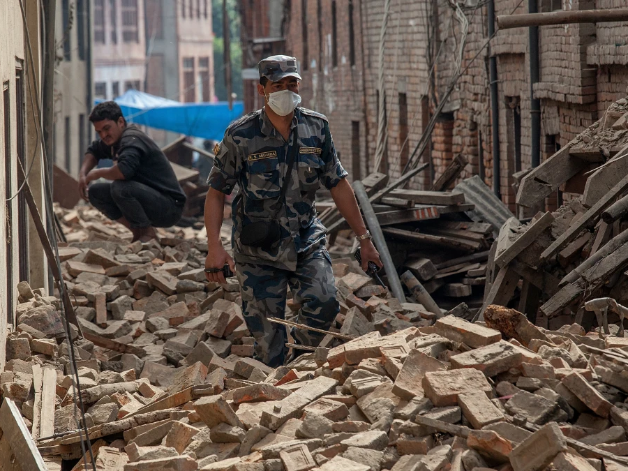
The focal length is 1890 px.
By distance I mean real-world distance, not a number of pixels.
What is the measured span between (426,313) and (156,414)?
5.89 metres

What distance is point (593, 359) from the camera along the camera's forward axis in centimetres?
825

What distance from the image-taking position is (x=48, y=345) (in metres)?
12.6

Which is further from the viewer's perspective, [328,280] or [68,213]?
[68,213]

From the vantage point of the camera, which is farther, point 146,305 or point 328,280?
point 146,305

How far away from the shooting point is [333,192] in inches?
474

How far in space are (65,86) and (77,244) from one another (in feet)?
87.8

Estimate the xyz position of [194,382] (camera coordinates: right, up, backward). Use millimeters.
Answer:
(-693, -848, -10946)

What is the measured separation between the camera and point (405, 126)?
3390 cm

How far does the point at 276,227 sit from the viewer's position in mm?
11490

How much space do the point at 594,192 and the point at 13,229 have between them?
13.0 ft

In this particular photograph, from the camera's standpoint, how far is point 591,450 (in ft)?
22.3

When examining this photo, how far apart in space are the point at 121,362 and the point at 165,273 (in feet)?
14.4

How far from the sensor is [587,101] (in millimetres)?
18469

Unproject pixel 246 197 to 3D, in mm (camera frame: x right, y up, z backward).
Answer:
(-416, 237, -11684)

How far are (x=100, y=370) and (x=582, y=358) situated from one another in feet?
18.2

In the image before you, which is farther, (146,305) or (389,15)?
(389,15)

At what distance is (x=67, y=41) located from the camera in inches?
1941

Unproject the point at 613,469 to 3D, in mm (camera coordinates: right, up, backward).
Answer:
(1038, -812, -6563)

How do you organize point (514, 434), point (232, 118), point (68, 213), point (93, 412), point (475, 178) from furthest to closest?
point (232, 118) > point (68, 213) > point (475, 178) > point (93, 412) > point (514, 434)

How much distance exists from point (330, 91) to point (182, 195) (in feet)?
78.3

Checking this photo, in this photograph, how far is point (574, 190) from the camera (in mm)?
13710

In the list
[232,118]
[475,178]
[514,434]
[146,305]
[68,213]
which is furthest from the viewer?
[232,118]
